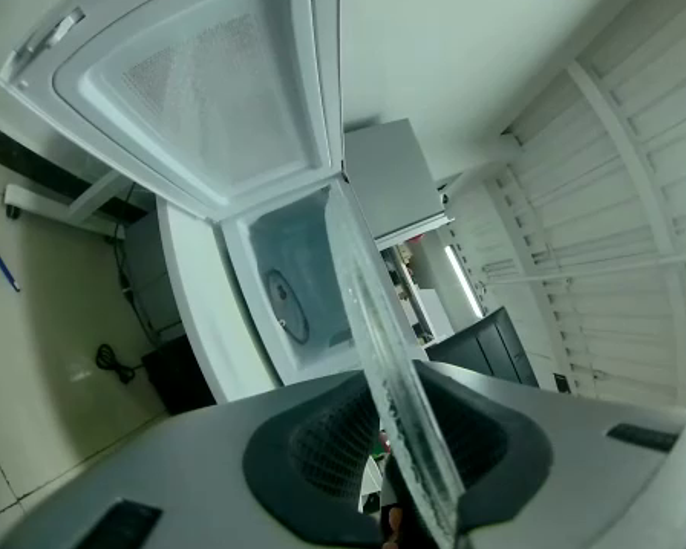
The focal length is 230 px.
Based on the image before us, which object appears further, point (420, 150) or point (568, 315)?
point (568, 315)

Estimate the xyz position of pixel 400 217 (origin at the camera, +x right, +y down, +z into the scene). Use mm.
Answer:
(244, -247, 957)

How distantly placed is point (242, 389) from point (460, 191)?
8.351ft

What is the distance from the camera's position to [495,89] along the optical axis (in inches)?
35.24

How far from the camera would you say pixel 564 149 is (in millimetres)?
1123

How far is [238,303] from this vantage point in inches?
15.84

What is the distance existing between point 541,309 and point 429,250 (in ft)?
5.500

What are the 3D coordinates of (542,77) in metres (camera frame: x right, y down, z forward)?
(1.194, -1.258, 0.800)

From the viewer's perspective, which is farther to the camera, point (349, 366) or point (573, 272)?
point (573, 272)

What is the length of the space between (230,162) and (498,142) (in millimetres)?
2169

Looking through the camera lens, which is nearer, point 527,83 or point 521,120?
point 527,83

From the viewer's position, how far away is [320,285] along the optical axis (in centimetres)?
64.0

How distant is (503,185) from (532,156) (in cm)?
50.8

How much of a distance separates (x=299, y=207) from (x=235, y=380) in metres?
0.354

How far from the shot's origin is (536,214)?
1.683 m

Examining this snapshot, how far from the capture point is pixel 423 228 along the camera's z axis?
0.969 m

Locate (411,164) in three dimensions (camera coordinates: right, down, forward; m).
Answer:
(0.293, -0.498, 0.933)

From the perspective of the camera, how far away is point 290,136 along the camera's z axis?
0.863 ft

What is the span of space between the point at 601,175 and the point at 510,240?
114.9 centimetres

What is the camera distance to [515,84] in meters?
0.871

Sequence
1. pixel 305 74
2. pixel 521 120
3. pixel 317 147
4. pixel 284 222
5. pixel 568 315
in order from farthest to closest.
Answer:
pixel 568 315
pixel 521 120
pixel 284 222
pixel 317 147
pixel 305 74

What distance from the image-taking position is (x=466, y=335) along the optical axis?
1089 millimetres

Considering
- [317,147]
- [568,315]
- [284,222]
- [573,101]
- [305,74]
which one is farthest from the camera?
[568,315]
